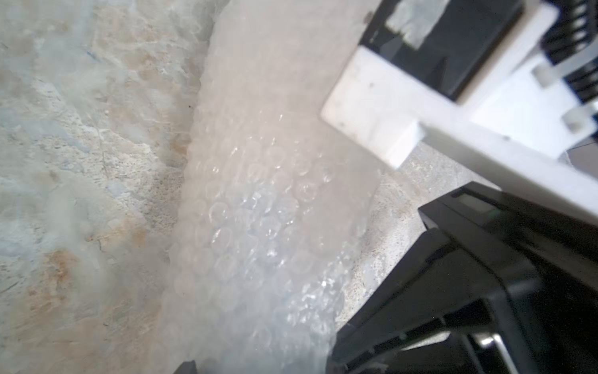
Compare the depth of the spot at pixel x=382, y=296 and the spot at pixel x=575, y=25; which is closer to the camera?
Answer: the spot at pixel x=575, y=25
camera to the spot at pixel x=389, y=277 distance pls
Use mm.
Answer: 115 millimetres
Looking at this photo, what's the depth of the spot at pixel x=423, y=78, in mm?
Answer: 76 millimetres
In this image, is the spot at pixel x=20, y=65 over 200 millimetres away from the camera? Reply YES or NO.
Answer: NO
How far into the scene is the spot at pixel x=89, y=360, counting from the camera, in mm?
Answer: 95 millimetres
